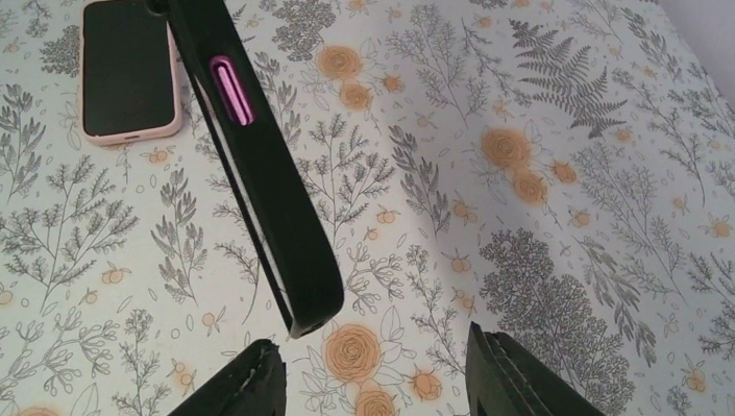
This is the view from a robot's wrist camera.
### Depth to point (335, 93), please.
0.403m.

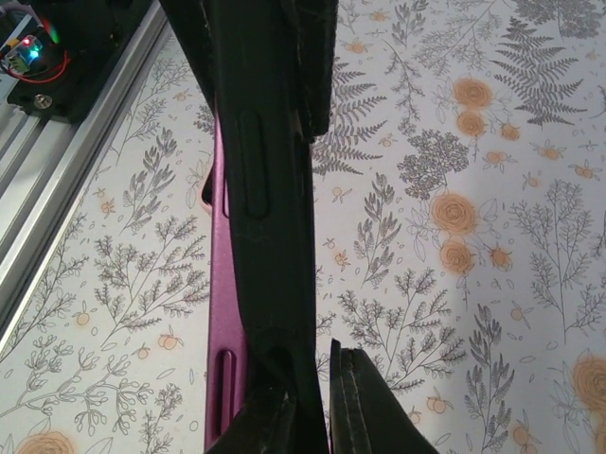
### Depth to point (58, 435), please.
0.276m.

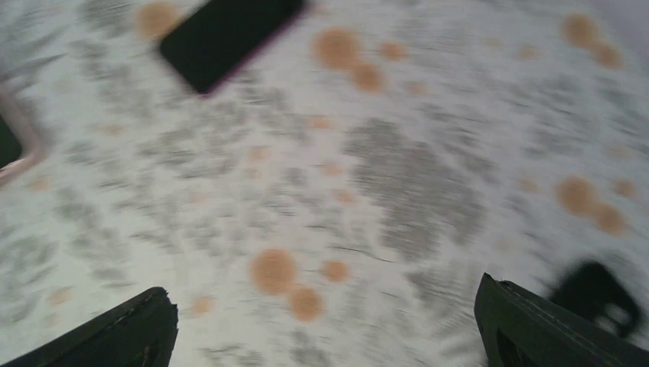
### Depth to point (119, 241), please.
0.282m.

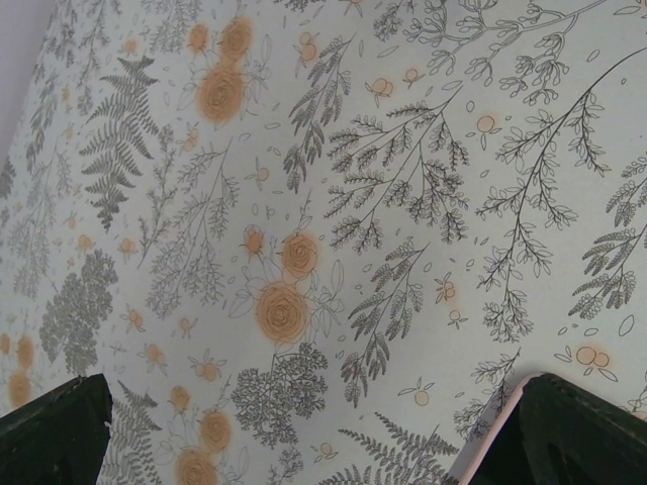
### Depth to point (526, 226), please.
0.235m.

